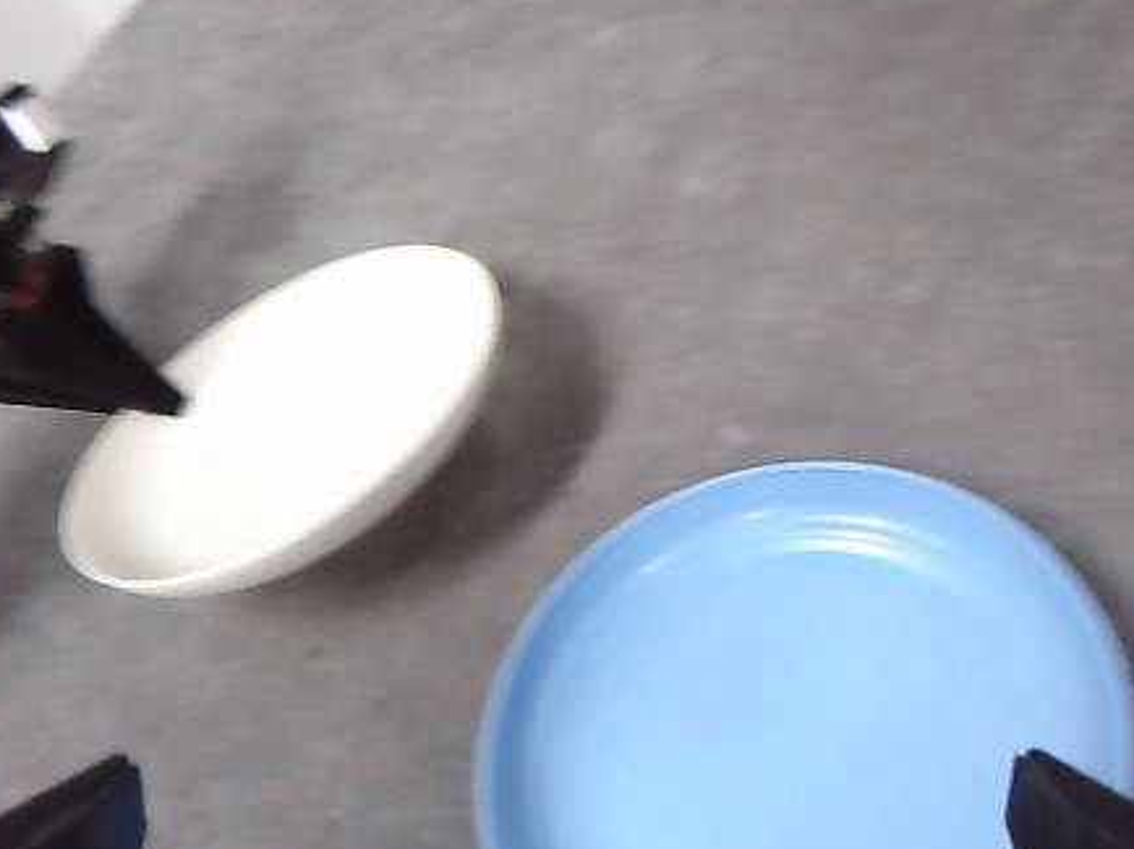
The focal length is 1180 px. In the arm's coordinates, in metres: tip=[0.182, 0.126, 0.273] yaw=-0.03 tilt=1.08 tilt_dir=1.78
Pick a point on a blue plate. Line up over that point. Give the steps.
Blue plate: pixel (819, 777)
Going straight down, the gripper lands: below the image
Gap right in the image ≈ -0.019 m
Gap up in the image ≈ 0.108 m
Image right, in the arm's axes = (cos(yaw), sin(yaw)) = (cos(-0.03), sin(-0.03)) = (1.000, -0.030)
Image up, in the arm's axes = (-sin(yaw), cos(yaw)) = (0.030, 1.000)
Move = gap right · image right + gap up · image up = -0.019 · (1.000, -0.030) + 0.108 · (0.030, 1.000) = (-0.016, 0.109) m
Target = tip + move = (0.182, 0.126) + (-0.016, 0.109) = (0.166, 0.235) m
Distance to move = √((-0.016)² + 0.109²) = 0.110 m
Lined up before moving (within 0.02 m)? 0.110 ≥ 0.02, so no
